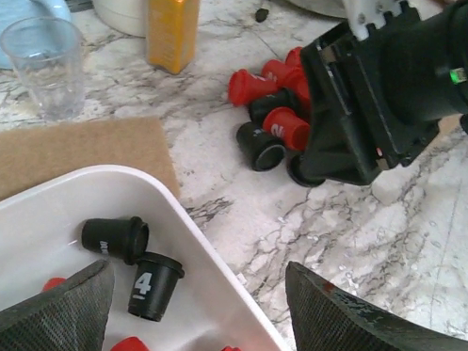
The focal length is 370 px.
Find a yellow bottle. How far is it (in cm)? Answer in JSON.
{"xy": [171, 27], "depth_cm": 35.5}
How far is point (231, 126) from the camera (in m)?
0.372
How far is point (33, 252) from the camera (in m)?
0.268
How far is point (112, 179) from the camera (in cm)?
25.4
